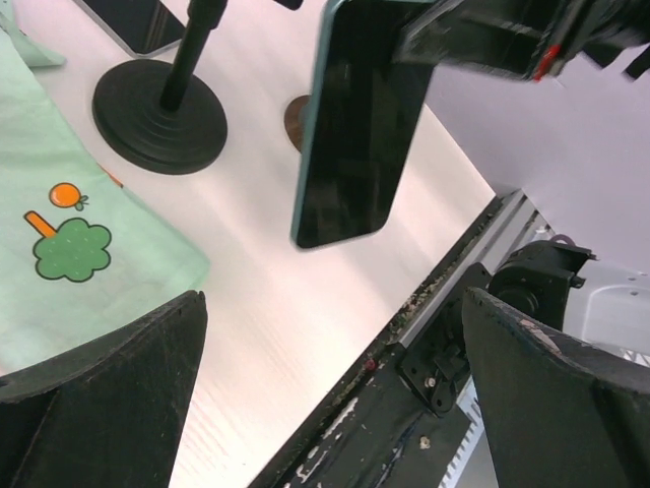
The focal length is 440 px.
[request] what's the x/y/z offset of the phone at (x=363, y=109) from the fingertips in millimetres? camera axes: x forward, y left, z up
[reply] (78, -15, 89)
